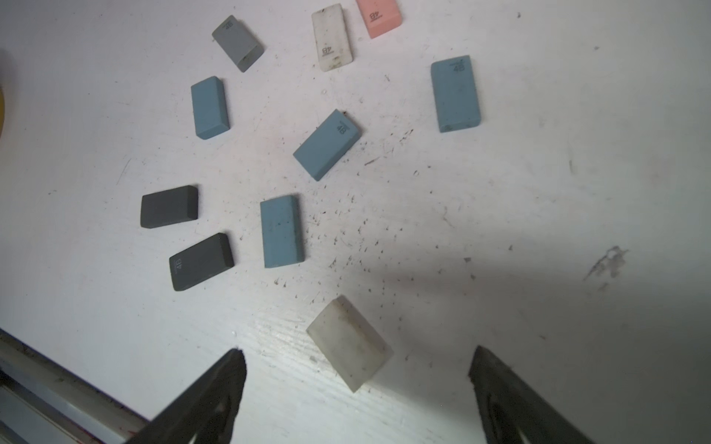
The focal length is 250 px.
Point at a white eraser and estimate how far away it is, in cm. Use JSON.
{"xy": [329, 23], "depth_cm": 19.2}
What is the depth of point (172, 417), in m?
0.063
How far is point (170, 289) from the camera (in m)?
0.191
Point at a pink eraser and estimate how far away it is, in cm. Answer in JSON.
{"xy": [383, 14], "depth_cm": 18.3}
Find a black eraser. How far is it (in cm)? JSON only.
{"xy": [169, 207], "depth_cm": 19.2}
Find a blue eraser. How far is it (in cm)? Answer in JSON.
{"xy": [453, 74], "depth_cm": 16.4}
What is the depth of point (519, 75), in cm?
16.5
